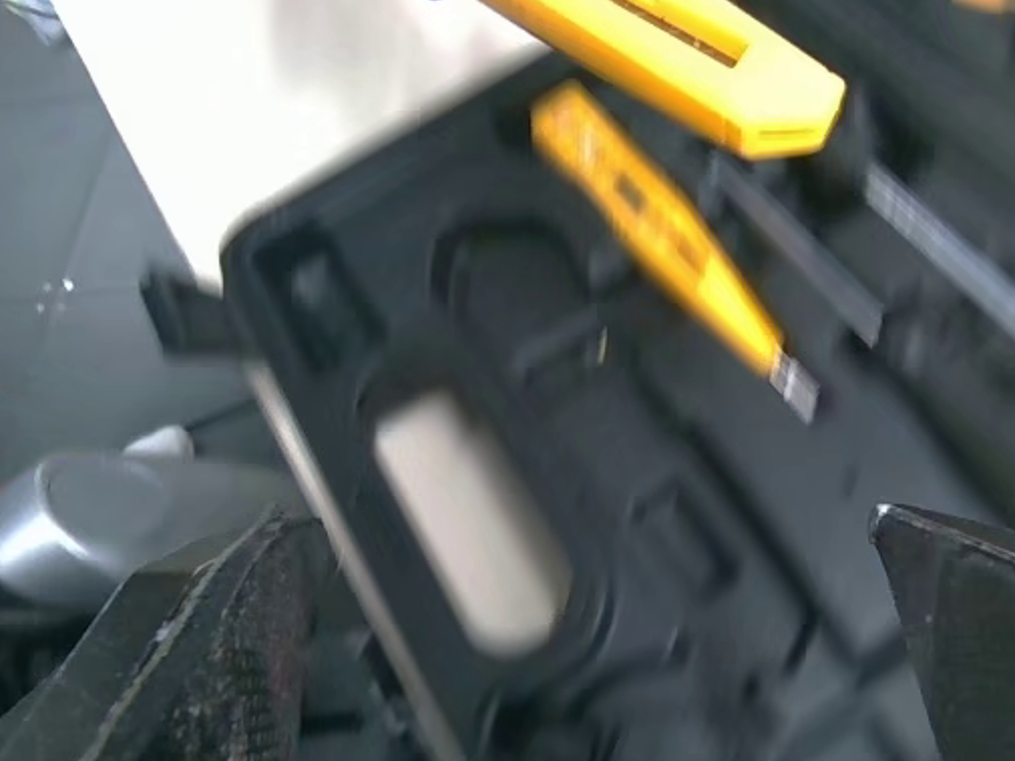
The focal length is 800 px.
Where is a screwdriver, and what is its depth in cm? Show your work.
Position in the image: (658, 223)
Endpoints: (655, 277), (709, 229)
Apparent span = sqrt((709 - 655)**2 + (277 - 229)**2) = 72 px
Physical span ~ 1.9 cm
Depth = focal length * physical span / apparent span = 800 * 1.9 / 72 = 21.1 cm
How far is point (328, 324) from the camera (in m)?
0.24
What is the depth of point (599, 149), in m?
0.23
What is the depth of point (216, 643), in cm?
6.8
